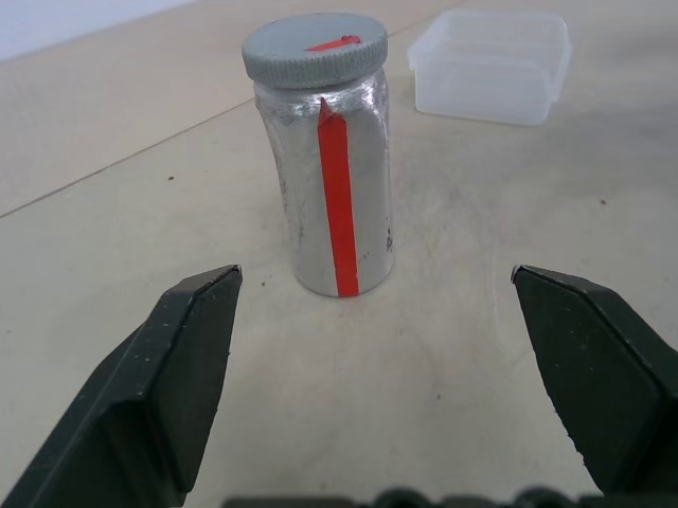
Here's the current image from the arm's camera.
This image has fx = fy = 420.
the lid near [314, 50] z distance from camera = 0.133 metres
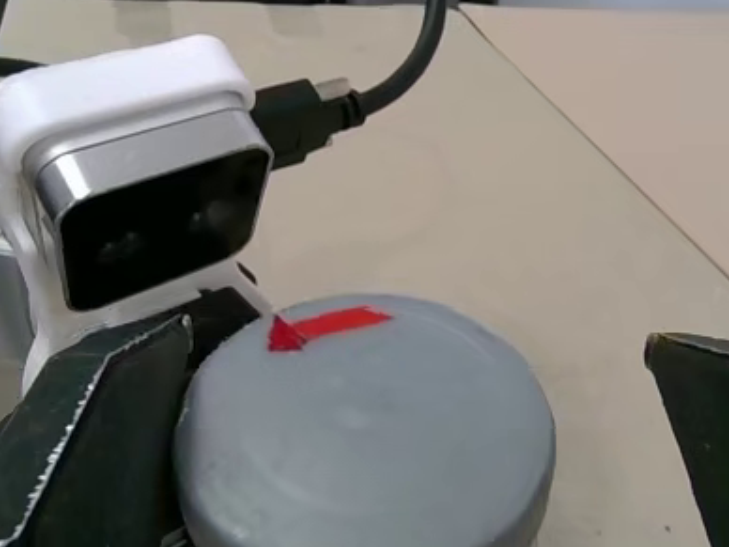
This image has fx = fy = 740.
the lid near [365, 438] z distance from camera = 0.086 metres
